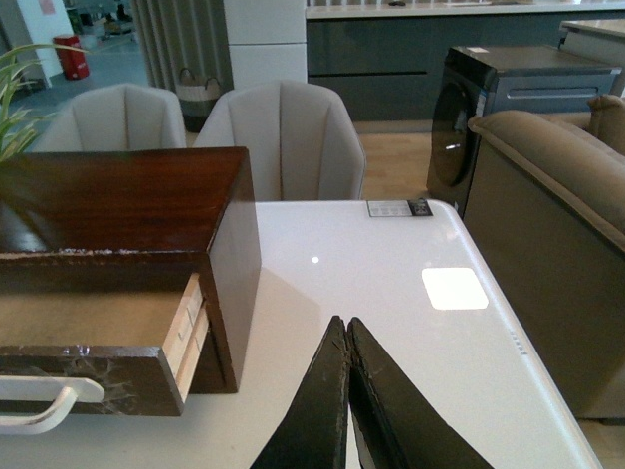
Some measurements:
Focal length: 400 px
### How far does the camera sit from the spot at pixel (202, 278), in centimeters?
~36.5 cm

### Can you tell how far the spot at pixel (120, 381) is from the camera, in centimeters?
~29.2 cm

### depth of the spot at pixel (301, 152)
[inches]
~46.6 in

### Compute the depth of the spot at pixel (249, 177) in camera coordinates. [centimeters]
~56.8 cm

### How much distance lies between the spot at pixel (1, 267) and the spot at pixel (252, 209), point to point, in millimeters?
~318 mm

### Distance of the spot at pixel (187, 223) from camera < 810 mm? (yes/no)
Yes

